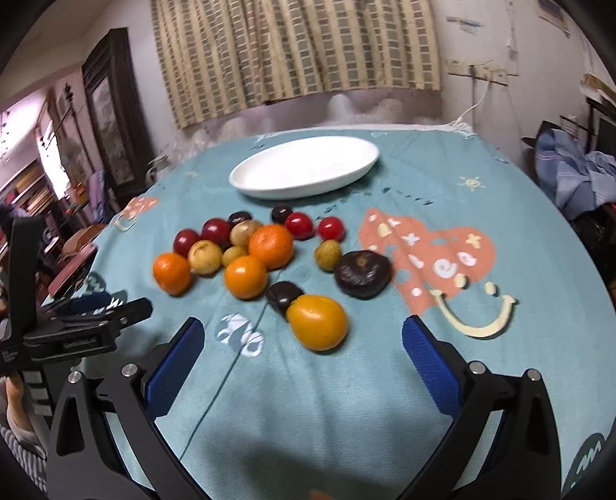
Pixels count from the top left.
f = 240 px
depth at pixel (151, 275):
0.266 metres
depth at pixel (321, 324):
0.147 metres
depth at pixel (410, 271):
0.182 metres
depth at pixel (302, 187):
0.294 metres
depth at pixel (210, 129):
1.238 metres
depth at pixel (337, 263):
0.202 metres
